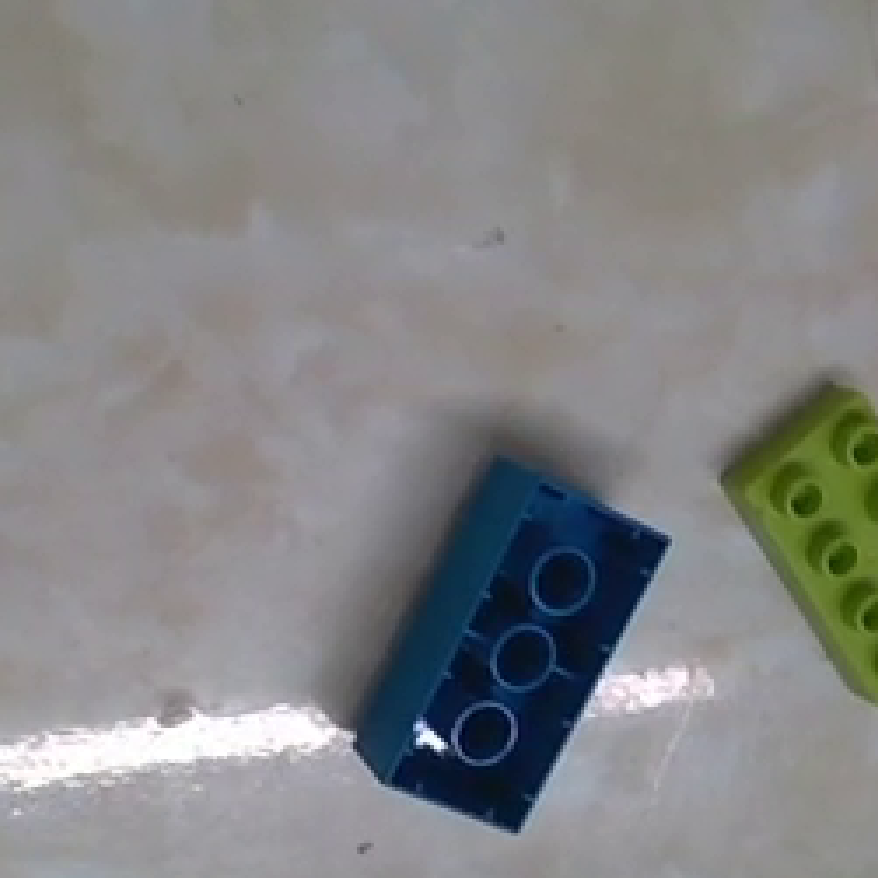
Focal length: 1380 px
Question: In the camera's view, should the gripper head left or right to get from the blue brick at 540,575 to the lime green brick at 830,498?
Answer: Right.

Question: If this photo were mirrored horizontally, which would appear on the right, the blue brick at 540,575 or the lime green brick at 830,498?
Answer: The blue brick.

